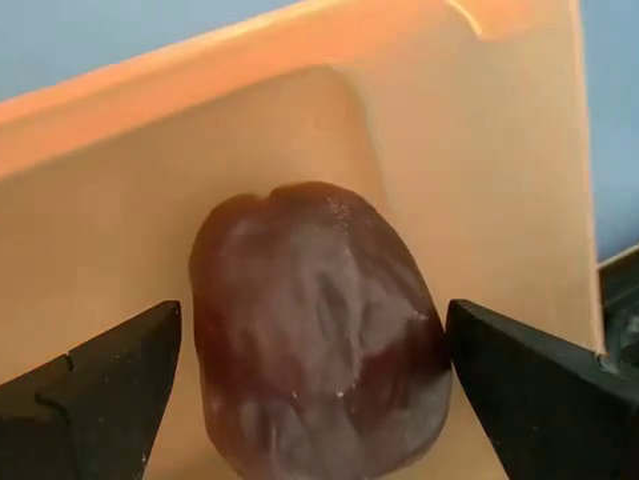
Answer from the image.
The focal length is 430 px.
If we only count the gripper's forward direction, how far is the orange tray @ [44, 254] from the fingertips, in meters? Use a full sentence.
Depth-wise, along the approach, the orange tray @ [44, 254] lies in front of the fingers by 0.027 meters.
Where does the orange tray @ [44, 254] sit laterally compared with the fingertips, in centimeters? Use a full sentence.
Measured left/right from the fingertips, the orange tray @ [44, 254] sits 8.2 centimeters left.
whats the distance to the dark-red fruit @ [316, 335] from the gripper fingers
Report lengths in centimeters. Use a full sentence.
The distance separating the dark-red fruit @ [316, 335] from the fingertips is 1.7 centimeters.
